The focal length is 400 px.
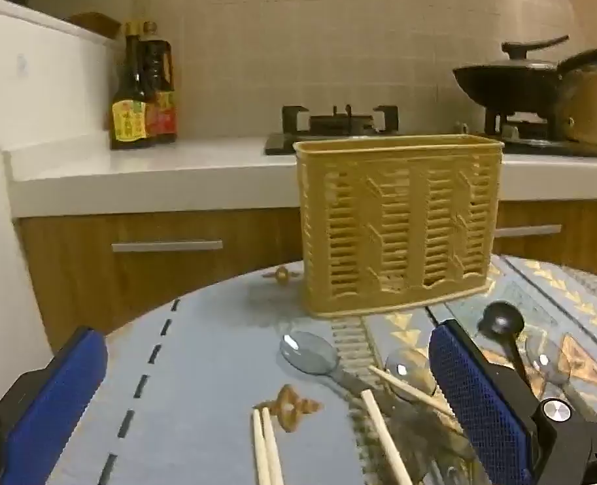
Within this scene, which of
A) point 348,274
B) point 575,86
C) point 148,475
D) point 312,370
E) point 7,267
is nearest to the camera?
point 148,475

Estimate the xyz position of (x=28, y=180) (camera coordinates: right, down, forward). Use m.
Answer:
(-0.341, -0.075, 0.422)

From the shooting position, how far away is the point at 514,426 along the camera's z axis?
0.220ft

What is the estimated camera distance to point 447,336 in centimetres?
10.2

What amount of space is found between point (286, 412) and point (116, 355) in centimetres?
14.7

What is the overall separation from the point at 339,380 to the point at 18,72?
551mm

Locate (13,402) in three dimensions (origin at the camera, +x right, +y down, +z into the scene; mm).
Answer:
(-59, 35, 64)

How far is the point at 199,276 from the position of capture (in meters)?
0.49

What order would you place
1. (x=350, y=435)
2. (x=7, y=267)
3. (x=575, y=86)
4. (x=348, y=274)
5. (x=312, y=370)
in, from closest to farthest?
1. (x=350, y=435)
2. (x=312, y=370)
3. (x=348, y=274)
4. (x=7, y=267)
5. (x=575, y=86)

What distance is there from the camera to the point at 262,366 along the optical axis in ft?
0.93

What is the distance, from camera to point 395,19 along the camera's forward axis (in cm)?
91.1

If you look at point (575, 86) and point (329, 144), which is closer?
point (329, 144)

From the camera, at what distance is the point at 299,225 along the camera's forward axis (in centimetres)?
46.7

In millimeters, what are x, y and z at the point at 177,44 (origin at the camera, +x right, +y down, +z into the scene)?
(-302, -500, 898)

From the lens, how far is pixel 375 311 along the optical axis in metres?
0.34

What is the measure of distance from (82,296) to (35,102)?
0.30 metres

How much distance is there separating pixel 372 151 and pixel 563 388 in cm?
22.6

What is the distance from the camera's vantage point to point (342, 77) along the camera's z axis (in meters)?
0.95

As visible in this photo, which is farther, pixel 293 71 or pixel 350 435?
pixel 293 71

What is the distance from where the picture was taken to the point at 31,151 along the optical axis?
0.46 meters

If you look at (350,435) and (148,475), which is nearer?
(148,475)

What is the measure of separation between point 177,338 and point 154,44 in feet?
2.37

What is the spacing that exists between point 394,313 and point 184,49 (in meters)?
0.87
